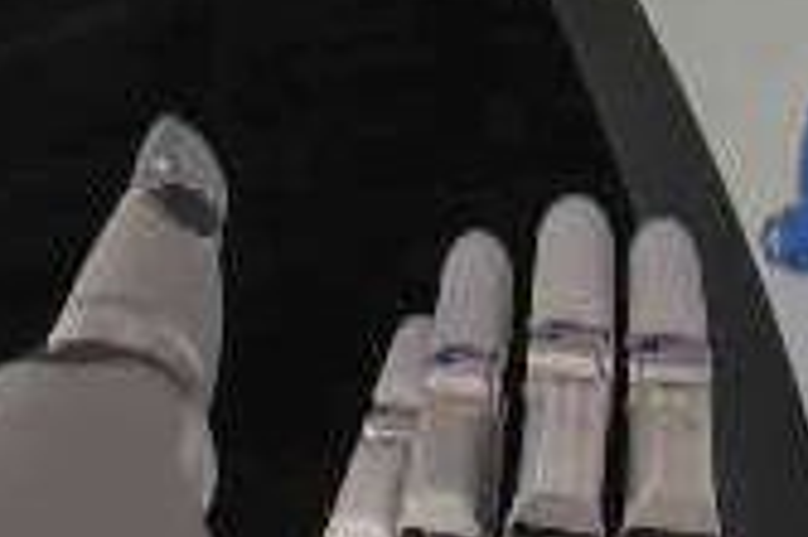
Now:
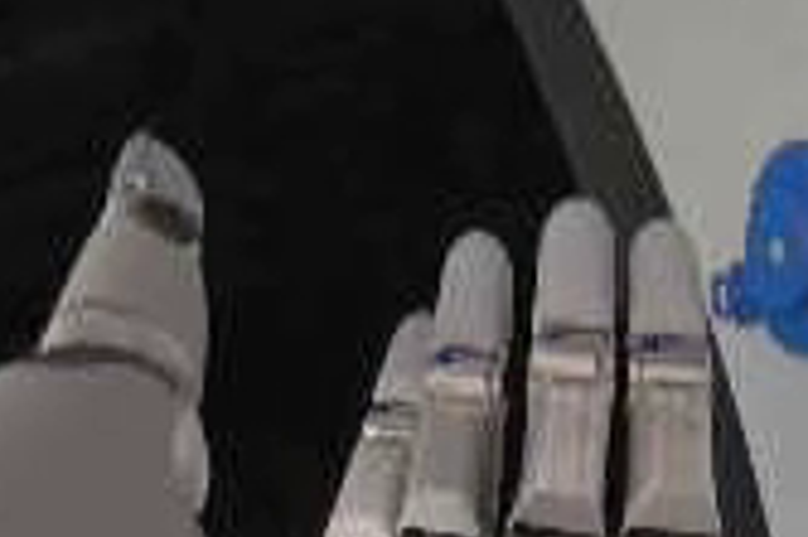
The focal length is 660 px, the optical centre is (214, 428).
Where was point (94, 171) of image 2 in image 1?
[121, 154]
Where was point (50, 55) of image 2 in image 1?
[72, 34]
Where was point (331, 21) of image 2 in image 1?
out of view
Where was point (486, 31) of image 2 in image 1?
[512, 3]
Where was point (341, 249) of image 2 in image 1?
[368, 222]
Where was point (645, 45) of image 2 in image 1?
out of view
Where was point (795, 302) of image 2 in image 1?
out of view
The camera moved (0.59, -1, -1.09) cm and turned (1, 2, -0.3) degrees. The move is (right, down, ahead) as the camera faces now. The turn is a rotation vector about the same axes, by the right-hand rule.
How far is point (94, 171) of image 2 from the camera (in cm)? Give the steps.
Same point in image 1: (121, 154)
Lens distortion: too large to triangulate
Depth by eye ~ 102.3 cm
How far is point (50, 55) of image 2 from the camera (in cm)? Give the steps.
Same point in image 1: (72, 34)
Lens distortion: too large to triangulate
Depth by eye ~ 113.5 cm
